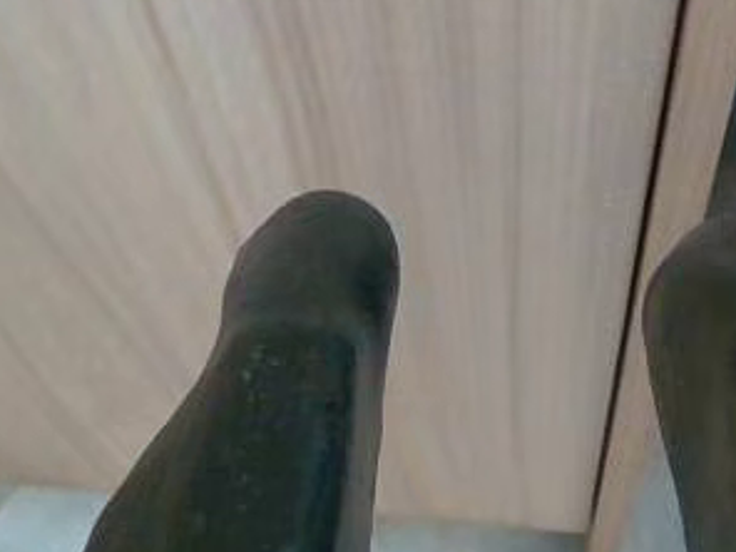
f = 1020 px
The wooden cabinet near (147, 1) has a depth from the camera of 0.257 metres.
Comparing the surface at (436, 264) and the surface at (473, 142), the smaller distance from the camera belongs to the surface at (473, 142).
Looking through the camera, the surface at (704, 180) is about 0.275 metres away.
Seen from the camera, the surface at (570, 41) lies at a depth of 0.244 metres.
